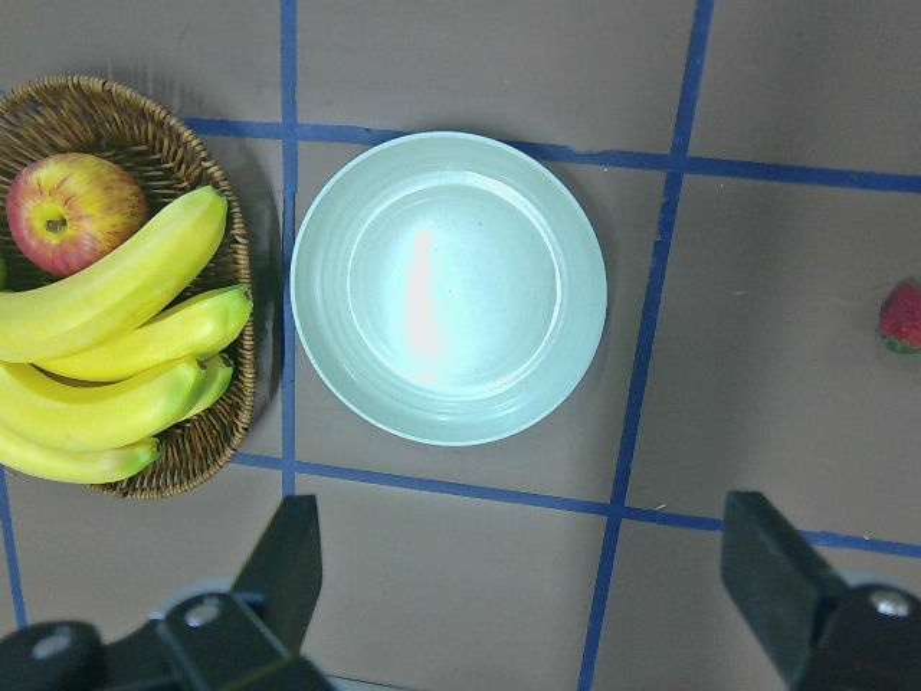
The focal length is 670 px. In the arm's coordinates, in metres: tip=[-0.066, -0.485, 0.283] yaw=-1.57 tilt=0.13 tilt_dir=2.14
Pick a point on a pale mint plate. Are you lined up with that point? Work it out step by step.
Pale mint plate: at (449, 288)
Spot straight below the gripper: (548, 285)
Error right in the image ≈ -0.062 m
Error up in the image ≈ -0.002 m
Image right, in the arm's axes = (cos(yaw), sin(yaw)) = (cos(-1.57), sin(-1.57)) = (0.001, -1.000)
Image up, in the arm's axes = (-sin(yaw), cos(yaw)) = (1.000, 0.001)
Move = error right * image right + error up * image up = -0.062 * (0.001, -1.000) + (-0.002) * (1.000, 0.001) = (-0.002, 0.062) m
Target = tip + move = (-0.066, -0.485) + (-0.002, 0.062) = (-0.068, -0.423) m
Distance to move = sqrt((-0.002)^2 + 0.062^2) = 0.062 m
Lined up (within 0.02 m)? 0.062 >= 0.02, so no
